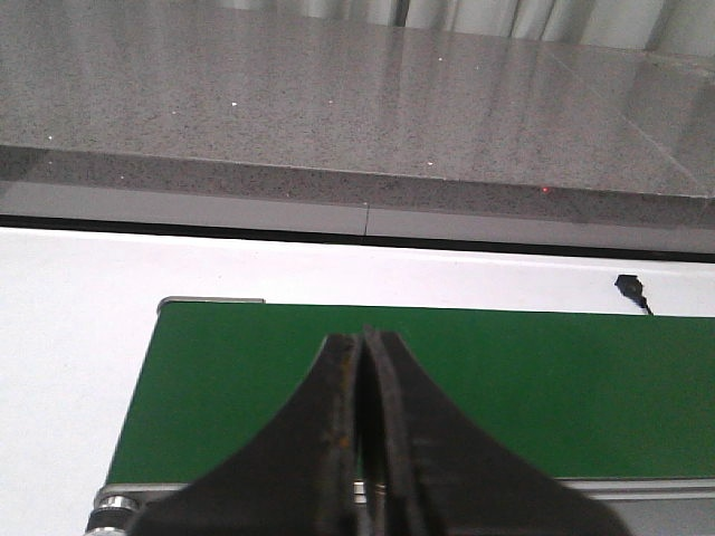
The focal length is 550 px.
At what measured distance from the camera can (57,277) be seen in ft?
1.74

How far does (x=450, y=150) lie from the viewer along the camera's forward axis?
0.64 meters

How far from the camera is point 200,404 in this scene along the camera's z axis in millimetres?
348

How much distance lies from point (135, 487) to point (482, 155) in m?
0.48

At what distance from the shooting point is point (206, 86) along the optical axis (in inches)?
28.42

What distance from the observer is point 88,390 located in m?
0.43

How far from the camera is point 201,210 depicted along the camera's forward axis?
23.56 inches

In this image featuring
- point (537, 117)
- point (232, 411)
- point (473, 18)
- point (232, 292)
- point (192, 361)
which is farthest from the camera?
point (473, 18)

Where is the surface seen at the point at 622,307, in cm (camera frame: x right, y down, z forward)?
(28.0, 6.8, 58.5)

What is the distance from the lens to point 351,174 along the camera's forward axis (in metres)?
0.57

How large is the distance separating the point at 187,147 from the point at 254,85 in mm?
211

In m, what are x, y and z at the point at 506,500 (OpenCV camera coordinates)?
(0.016, 0.028, 0.060)

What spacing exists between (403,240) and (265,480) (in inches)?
22.75

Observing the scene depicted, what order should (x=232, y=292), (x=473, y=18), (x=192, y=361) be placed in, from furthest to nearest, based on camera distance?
1. (x=473, y=18)
2. (x=232, y=292)
3. (x=192, y=361)

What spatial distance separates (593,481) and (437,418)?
30.8cm

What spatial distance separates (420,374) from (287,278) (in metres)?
0.48

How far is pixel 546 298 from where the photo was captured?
1.919 ft

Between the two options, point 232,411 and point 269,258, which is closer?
point 232,411

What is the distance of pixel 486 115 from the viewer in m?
0.74

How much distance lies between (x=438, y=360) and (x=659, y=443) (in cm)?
15.0

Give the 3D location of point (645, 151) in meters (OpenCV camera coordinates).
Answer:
(0.358, -0.115, 0.690)

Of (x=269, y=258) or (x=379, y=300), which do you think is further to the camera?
(x=269, y=258)
